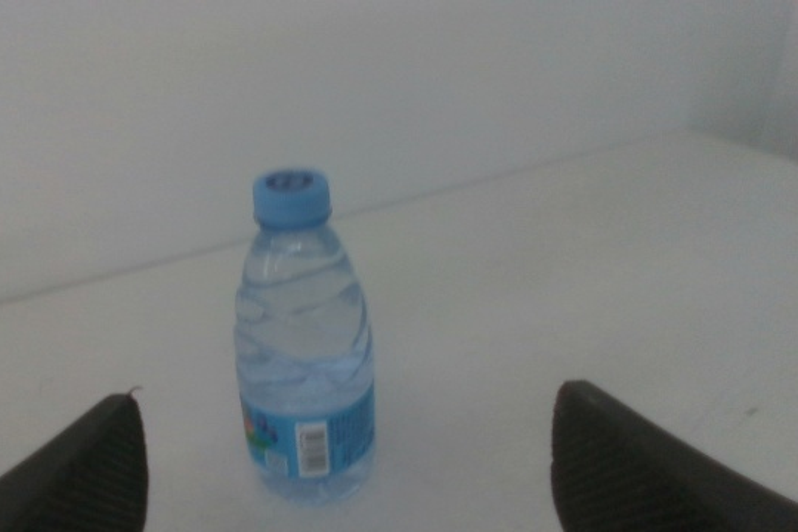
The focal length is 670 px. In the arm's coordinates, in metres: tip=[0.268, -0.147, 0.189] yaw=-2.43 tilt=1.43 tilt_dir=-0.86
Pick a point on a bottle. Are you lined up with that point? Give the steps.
Bottle: at (303, 457)
Going straight down, the gripper lands: below the picture
Gap right in the picture ~ -0.018 m
Gap up in the picture ~ 0.134 m
Picture right, in the arm's axes = (cos(yaw), sin(yaw)) = (cos(-2.43), sin(-2.43)) = (-0.757, -0.653)
Picture up, in the arm's axes = (-sin(yaw), cos(yaw)) = (0.653, -0.757)
Move = gap right * picture right + gap up * picture up = -0.018 * (-0.757, -0.653) + 0.134 * (0.653, -0.757) = (0.101, -0.090) m
Target = tip + move = (0.268, -0.147) + (0.101, -0.090) = (0.369, -0.237) m
Length of the move = sqrt(0.101**2 + (-0.090)**2) = 0.135 m
Lined up (within 0.02 m)? 0.135 >= 0.02, so no
